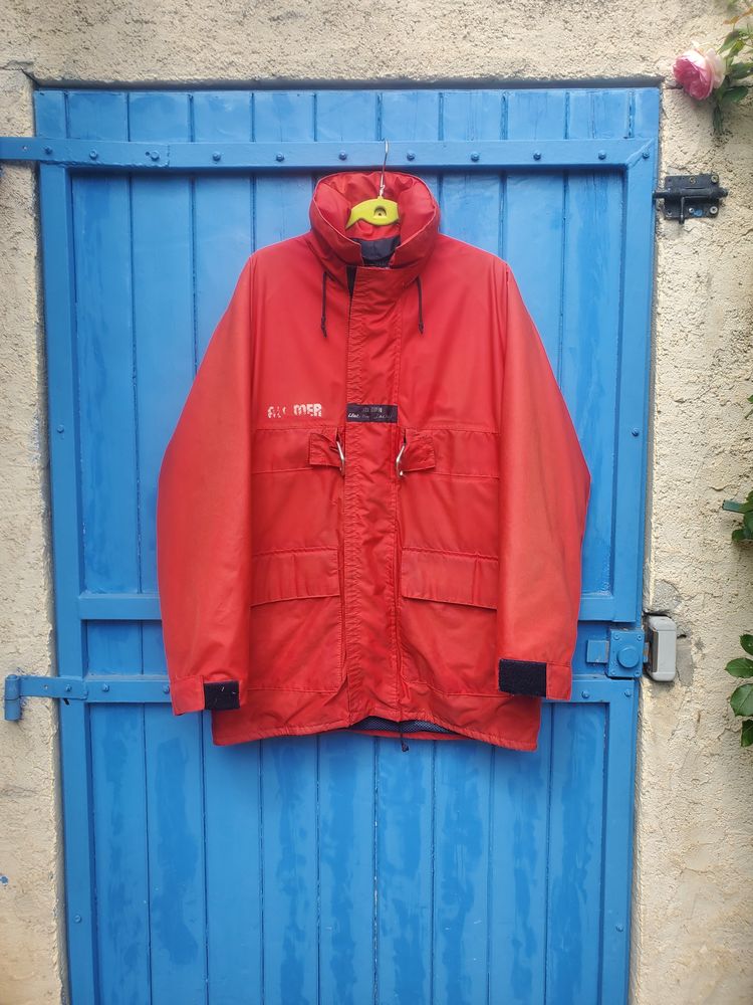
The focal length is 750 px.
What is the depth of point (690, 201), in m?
1.232
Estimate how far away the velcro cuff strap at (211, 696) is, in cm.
129.8
